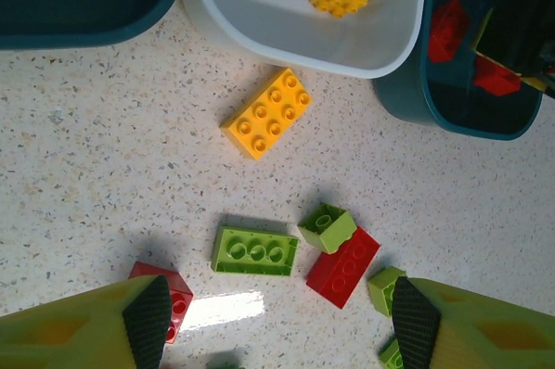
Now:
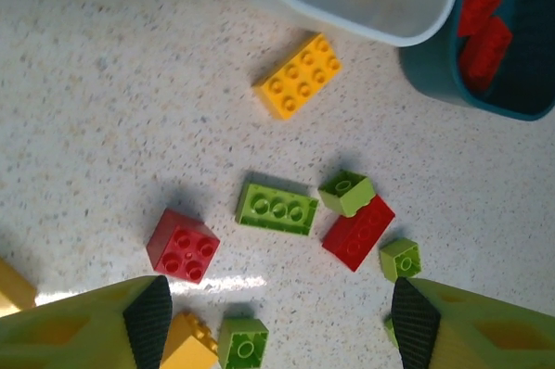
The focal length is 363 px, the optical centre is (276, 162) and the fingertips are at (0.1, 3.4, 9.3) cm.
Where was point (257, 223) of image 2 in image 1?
[234, 269]
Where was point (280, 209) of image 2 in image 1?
[259, 251]
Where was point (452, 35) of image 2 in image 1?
[422, 58]
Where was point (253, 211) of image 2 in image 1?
[230, 256]
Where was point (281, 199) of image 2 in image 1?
[258, 241]
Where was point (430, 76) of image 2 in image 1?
[404, 100]
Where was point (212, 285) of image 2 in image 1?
[192, 336]
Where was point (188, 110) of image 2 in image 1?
[154, 157]
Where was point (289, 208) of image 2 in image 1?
[267, 249]
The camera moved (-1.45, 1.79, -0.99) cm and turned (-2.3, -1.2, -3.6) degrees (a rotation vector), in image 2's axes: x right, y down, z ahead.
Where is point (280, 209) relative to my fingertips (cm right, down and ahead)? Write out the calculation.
Match in image 1: (259, 251)
Lens distortion: small
With the camera's turn undone = (259, 251) rotated by (2.3, 1.2, 3.6) degrees = (262, 235)
Shift in y = 235 - 209 = 26 px
Pixels from centre = 235 - 162 = 73 px
Depth = (focal length * move down - pixels from centre * move ahead) / shift = (363 * 1.79 - 73 * (-0.99)) / 26 = (649.77 - (-72.27)) / 26 = 722.04 / 26 = 27.8 cm
Right of the camera = (x - centre x) * depth / focal length = (280 - 276) * 27.8 / 363 = 0.3 cm
Down from the camera = (y - centre y) * depth / focal length = (209 - 162) * 27.8 / 363 = 3.6 cm
Offset = (right, down, depth) - fingertips = (0.3, 3.6, 27.8) - (0.1, 3.4, 9.3) = (0.2, 0.2, 18.5) cm
Between the fingers? no
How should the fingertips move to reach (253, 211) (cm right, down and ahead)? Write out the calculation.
Match in image 1: (230, 256)
Lens distortion: small
With the camera's turn undone = (230, 256) rotated by (2.3, 1.2, 3.6) degrees = (233, 238)
Shift in y = 238 - 211 = 27 px
Pixels from centre = 238 - 162 = 76 px
Depth = (focal length * move down - pixels from centre * move ahead) / shift = (363 * 1.79 - 76 * (-0.99)) / 27 = (649.77 - (-75.24)) / 27 = 725.01 / 27 = 26.9 cm
Right of the camera = (x - centre x) * depth / focal length = (253 - 276) * 26.9 / 363 = -1.7 cm
Down from the camera = (y - centre y) * depth / focal length = (211 - 162) * 26.9 / 363 = 3.6 cm
Offset = (right, down, depth) - fingertips = (-1.7, 3.6, 26.9) - (0.1, 3.4, 9.3) = (-1.8, 0.2, 17.6) cm
Between the fingers? no
